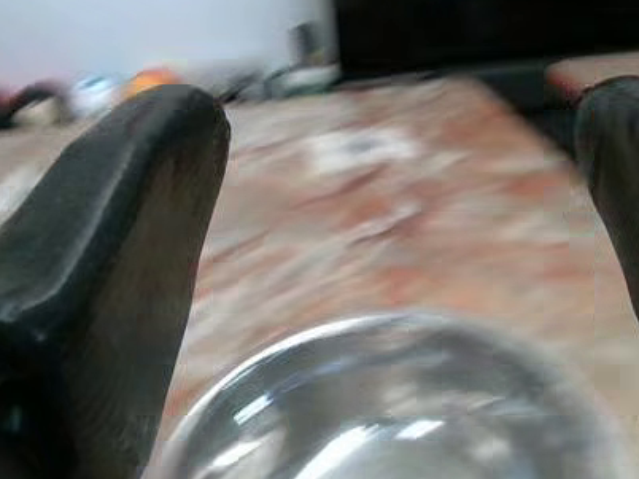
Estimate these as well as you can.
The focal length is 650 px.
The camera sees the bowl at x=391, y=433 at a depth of 269mm.
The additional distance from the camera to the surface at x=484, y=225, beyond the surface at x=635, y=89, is 377mm.
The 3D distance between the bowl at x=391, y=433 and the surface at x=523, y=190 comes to 298mm.
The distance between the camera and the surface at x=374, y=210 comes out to 502mm.
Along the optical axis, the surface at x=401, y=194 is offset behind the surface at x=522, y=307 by 164mm.
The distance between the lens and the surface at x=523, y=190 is 506mm.
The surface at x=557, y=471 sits 226mm from the camera.
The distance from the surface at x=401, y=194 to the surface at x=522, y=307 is 187mm.
